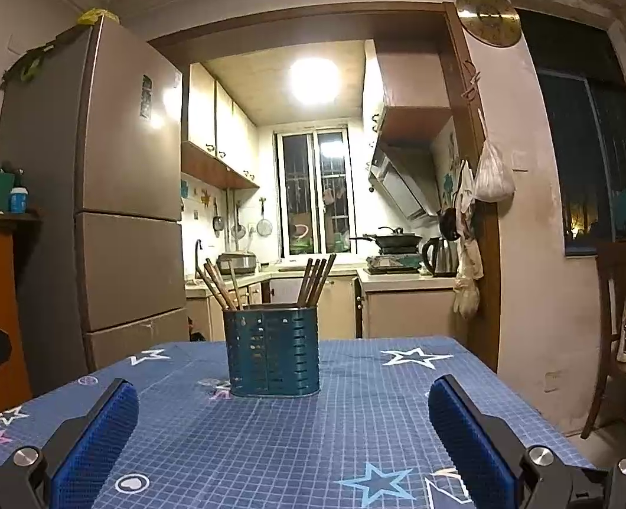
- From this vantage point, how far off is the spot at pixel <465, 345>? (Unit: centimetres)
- 167.5cm
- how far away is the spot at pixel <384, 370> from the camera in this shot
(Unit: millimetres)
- 636mm
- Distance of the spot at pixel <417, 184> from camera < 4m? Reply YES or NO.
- YES
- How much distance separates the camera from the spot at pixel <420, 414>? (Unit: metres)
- 0.433m
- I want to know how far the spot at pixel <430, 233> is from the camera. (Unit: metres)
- 2.539m
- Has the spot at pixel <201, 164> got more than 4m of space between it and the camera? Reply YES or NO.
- NO
